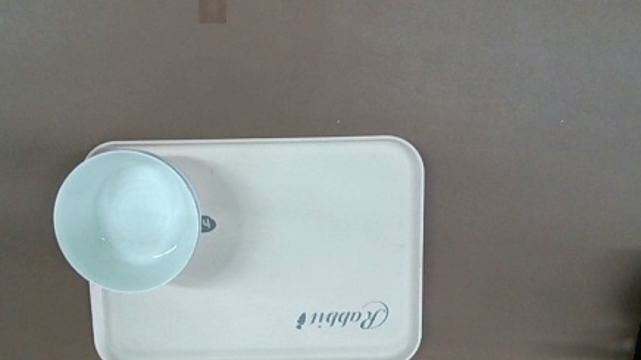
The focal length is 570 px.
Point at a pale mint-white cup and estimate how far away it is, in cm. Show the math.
Location: (127, 212)
Endpoints: (55, 221), (200, 221)
Span in pixels = 200 - 55 = 145 px
Physical span ≈ 11.8 cm
Depth = focal length · physical span / span in pixels = 570 · 11.8 / 145 = 46.4 cm
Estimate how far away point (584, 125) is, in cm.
50.8
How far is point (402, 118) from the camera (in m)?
0.507
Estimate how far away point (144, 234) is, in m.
0.508
